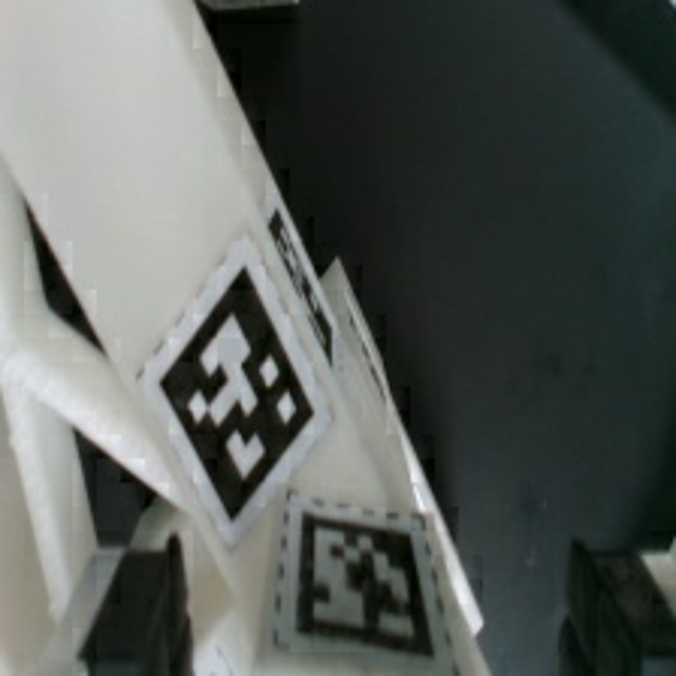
Q: What depth would a depth sensor at the camera report for point (635, 67)? Tell me briefly.
A: About 18.3 centimeters.
Q: Which of point (442, 43) and point (155, 203) is at the front, depth-wise? Tell me briefly.
A: Pretty sure it's point (155, 203).
Q: Tell me the depth offset from point (312, 197) to point (523, 617). Tell me briefly.
A: Looks like 3.3 centimeters.
